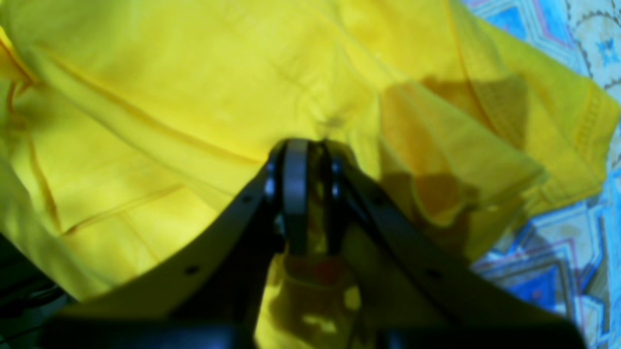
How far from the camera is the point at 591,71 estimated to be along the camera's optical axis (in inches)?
4.12

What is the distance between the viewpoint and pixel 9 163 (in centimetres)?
12.5

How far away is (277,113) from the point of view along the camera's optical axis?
0.111 m

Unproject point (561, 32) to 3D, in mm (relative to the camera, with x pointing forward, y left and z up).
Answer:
(104, -100, 57)

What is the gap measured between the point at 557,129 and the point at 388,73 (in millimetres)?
72

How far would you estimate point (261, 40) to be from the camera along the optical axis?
0.106m

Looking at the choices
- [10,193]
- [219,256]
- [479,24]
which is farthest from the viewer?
[10,193]

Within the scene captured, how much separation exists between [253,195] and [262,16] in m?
0.076

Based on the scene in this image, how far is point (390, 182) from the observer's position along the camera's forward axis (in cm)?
10.5

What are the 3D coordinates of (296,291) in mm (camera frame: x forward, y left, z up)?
(114, 6, -50)

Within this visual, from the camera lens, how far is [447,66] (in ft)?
0.345

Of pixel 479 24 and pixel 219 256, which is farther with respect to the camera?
pixel 479 24

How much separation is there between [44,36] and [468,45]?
0.580 ft

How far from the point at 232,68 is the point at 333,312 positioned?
0.362ft

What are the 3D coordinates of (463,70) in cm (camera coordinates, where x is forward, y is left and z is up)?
(10.6, -6.1, 4.2)

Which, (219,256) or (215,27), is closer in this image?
(219,256)

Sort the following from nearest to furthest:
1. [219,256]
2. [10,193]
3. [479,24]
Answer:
[219,256] < [479,24] < [10,193]

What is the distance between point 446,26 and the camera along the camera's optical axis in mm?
103

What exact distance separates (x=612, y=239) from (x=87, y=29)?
0.239 metres

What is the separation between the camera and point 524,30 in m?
0.105

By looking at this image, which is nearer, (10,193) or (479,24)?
(479,24)

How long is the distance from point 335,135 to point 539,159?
83mm

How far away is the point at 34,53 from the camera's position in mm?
113
